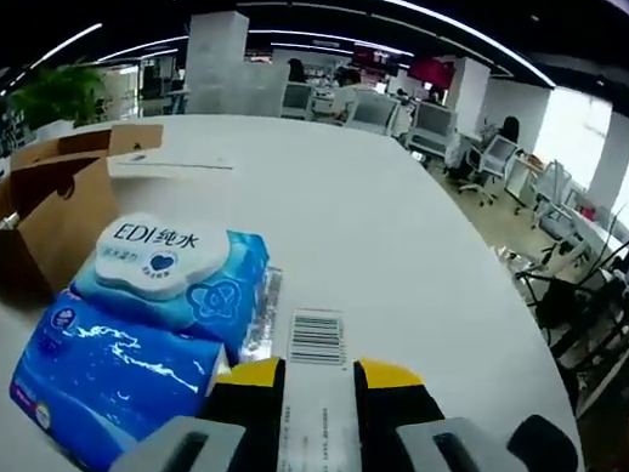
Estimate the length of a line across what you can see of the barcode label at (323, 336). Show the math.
Real size ≈ 4.0 cm
Endpoints: (291, 335), (341, 338)
Size in the image = √((341 - 291)² + (338 - 335)²) = 50 px
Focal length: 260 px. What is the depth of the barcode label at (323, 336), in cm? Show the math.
Depth = focal length · real size / size in the image = 260 · 4.0 / 50 = 20.8 cm
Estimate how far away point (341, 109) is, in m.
2.15
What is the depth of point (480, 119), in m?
4.15
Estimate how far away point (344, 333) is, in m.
0.20
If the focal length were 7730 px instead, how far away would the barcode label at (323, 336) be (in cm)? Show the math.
Depth = focal length · real size / size in the image = 7730 · 4.0 / 50 = 618.4 cm
